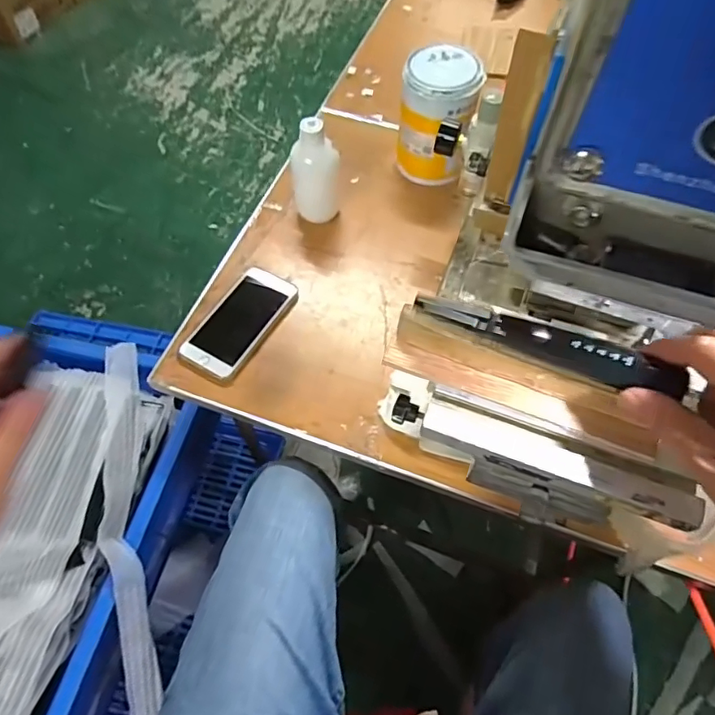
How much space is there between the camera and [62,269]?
161.7cm

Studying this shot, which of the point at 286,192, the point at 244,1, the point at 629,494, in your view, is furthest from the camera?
the point at 244,1

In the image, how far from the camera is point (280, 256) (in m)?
0.736

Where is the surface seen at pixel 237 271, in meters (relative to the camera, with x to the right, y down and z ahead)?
(-0.160, -0.115, 0.708)

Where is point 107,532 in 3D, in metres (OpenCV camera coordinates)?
(-0.289, 0.203, 0.614)

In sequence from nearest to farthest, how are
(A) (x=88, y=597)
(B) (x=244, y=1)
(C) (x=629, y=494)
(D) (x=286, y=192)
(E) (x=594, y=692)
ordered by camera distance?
1. (C) (x=629, y=494)
2. (E) (x=594, y=692)
3. (A) (x=88, y=597)
4. (D) (x=286, y=192)
5. (B) (x=244, y=1)

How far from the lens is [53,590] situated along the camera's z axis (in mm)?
581

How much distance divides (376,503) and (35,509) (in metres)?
0.770

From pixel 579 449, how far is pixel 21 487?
615 millimetres

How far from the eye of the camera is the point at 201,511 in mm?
1218

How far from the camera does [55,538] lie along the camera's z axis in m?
0.603

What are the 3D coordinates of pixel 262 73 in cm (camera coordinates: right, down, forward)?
(-37.2, -111.5, 208.1)

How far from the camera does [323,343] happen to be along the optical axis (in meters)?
0.664

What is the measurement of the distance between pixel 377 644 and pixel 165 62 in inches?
86.88

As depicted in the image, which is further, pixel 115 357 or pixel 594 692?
pixel 115 357

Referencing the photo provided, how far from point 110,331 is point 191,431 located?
35.6cm

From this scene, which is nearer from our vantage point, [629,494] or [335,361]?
[629,494]

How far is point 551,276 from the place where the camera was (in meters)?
0.180

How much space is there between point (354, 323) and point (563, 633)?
1.400 ft

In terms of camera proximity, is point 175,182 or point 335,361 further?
point 175,182

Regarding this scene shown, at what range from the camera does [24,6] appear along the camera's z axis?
7.253ft

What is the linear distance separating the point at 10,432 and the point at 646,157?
15.02 inches

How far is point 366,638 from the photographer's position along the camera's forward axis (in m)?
1.315
